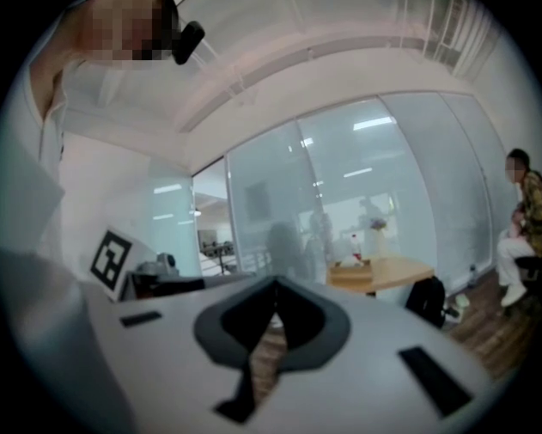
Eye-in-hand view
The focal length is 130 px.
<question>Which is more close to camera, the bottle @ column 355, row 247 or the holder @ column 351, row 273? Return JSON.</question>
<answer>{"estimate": "holder"}</answer>
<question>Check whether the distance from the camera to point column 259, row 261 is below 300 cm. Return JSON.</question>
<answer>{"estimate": true}</answer>
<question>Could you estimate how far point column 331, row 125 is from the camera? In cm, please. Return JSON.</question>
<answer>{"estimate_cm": 113.9}</answer>
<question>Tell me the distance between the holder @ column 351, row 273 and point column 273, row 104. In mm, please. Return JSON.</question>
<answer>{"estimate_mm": 2038}</answer>
